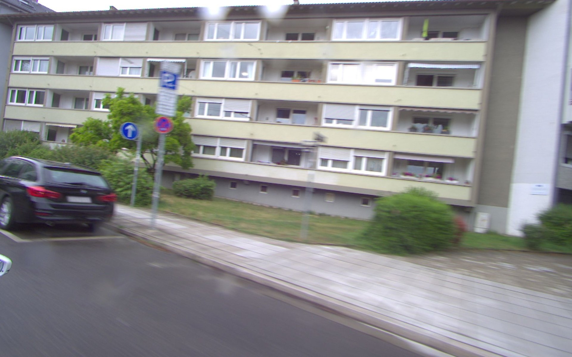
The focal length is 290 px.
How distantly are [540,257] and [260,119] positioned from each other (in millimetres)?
17328

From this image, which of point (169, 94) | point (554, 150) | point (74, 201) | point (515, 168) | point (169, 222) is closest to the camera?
point (74, 201)

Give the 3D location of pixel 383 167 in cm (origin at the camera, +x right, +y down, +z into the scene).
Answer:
(603, -112, 1840)

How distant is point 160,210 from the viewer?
34.5ft

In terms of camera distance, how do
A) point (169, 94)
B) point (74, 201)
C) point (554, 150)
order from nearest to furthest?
point (74, 201) → point (169, 94) → point (554, 150)

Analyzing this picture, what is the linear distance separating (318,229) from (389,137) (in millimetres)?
10400

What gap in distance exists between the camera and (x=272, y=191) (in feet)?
67.9

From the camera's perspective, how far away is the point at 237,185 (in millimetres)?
21321

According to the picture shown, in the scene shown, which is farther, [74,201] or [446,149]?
[446,149]

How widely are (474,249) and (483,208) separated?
29.8 ft

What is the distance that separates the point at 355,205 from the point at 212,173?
10168 mm

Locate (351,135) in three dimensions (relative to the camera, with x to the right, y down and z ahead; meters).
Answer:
(4.08, -3.15, 18.82)

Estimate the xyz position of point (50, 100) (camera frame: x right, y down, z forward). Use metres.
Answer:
(-20.35, -7.14, 25.31)

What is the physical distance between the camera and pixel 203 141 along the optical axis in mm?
21459

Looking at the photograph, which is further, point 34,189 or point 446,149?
point 446,149

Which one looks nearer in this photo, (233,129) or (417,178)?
(417,178)

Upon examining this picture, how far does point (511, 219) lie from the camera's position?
671 inches

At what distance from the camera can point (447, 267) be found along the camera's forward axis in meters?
7.14

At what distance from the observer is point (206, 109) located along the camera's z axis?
21556 mm

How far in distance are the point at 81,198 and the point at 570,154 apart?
2130 cm

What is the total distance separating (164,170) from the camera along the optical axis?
896 inches

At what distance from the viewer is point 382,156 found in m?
18.4

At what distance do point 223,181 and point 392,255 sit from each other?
624 inches
